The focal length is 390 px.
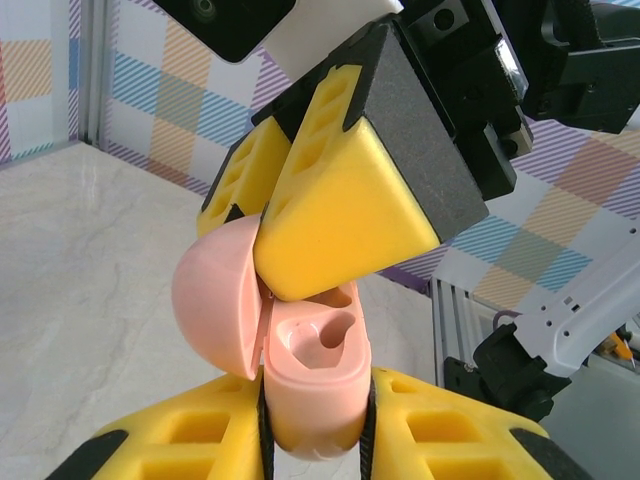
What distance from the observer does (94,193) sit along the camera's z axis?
61.6cm

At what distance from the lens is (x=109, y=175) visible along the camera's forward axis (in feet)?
2.194

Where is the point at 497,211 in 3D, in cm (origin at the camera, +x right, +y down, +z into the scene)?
(32.1, -5.2, 68.5)

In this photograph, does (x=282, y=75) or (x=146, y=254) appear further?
(x=282, y=75)

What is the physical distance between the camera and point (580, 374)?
0.677 metres

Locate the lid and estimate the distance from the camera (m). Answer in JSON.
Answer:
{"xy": [215, 294], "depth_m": 0.075}

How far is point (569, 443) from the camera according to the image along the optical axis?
53.5 cm

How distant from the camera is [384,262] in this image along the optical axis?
88 millimetres

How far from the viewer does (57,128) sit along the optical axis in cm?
70.4

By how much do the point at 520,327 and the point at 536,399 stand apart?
0.075m

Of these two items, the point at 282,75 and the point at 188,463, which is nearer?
the point at 188,463

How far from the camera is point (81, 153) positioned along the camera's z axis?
27.24 inches

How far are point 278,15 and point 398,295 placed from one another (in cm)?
59.6

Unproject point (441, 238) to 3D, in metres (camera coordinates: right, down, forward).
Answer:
(0.029, -0.001, 0.089)

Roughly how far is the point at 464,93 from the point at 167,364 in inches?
16.03

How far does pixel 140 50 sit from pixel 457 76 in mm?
735

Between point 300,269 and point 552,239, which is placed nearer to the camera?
point 300,269

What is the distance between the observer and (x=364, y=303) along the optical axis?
63.2 centimetres
